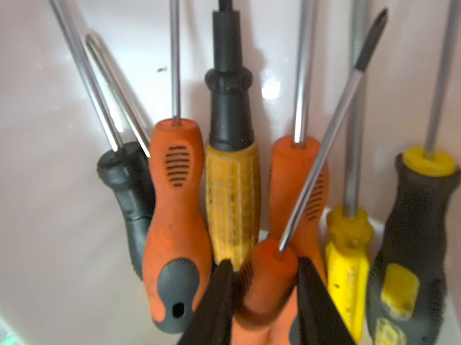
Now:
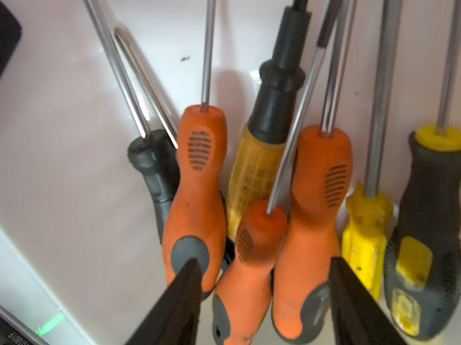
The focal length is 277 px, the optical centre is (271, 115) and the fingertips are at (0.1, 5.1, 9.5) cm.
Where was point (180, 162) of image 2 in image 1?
[155, 177]
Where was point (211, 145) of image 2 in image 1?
[190, 159]
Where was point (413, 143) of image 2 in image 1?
[400, 166]
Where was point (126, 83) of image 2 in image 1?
[97, 93]
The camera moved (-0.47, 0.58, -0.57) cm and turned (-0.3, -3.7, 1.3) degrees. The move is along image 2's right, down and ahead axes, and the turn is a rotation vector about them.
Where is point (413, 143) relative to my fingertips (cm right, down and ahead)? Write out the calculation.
In image 1: (400, 166)
Lens distortion: small
Corrected for the turn = (400, 166) rotated by (0.3, 3.7, -1.3) degrees = (424, 163)
Shift in y = 163 − 143 = 20 px
Pixels from centre = 163 − 115 = 48 px
Depth = (focal length × move down − pixels from centre × move ahead) ÷ shift = (277 × 0.58 − 48 × (-0.57)) ÷ 20 = (160.66 − (-27.36)) ÷ 20 = 188.02 ÷ 20 = 9.4 cm
Right of the camera = (x − centre x) × depth ÷ focal length = (413 − 271) × 9.4 ÷ 277 = 4.8 cm
Down from the camera = (y − centre y) × depth ÷ focal length = (143 − 115) × 9.4 ÷ 277 = 1.0 cm
From the fingertips = (right, down, depth) − fingertips = (4.8, 1.0, 9.4) − (0.1, 5.1, 9.5) = (4.7, -4.1, -0.1) cm
Between the fingers? no
